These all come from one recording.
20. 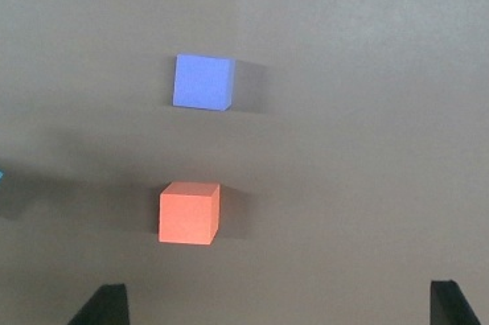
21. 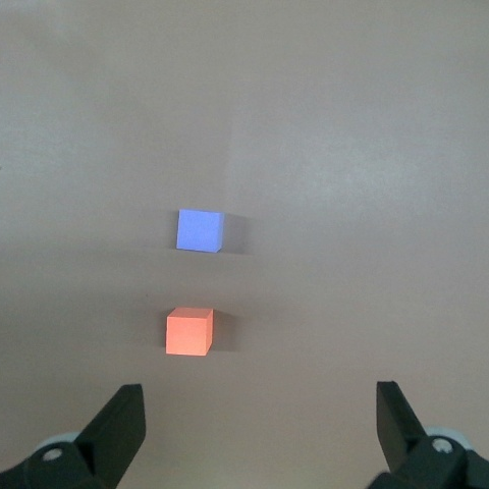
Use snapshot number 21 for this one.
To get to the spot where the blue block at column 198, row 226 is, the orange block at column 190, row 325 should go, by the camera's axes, 0.019 m right, 0.153 m up and 0.020 m back.
